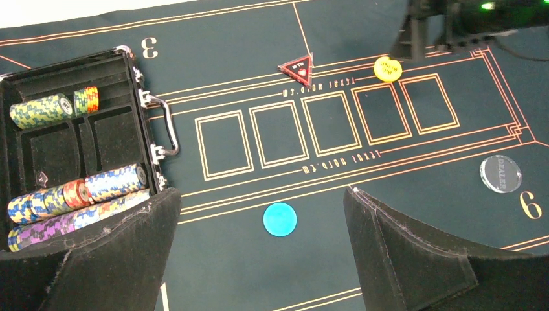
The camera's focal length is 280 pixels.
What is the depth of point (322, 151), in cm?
46.2
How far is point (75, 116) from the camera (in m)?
0.438
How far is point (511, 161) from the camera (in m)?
0.468
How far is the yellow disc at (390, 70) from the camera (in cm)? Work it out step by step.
Physical span ≈ 5.2 cm
Opposite edges: (374, 64), (401, 75)
Span in pixels = √((401 − 374)² + (75 − 64)²) = 29 px
Distance from the camera = focal length × physical span / span in pixels = 280 × 5.2 / 29 = 50.2 cm
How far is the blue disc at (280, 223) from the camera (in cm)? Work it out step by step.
Physical span ≈ 5.0 cm
Opposite edges: (280, 203), (280, 236)
Span in pixels = 236 − 203 = 33 px
Distance from the camera = focal length × physical span / span in pixels = 280 × 5.0 / 33 = 42.4 cm
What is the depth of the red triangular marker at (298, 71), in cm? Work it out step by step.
Physical span ≈ 5.2 cm
Opposite edges: (294, 59), (304, 85)
Span in pixels = √((304 − 294)² + (85 − 59)²) = 28 px
Distance from the camera = focal length × physical span / span in pixels = 280 × 5.2 / 28 = 52.0 cm
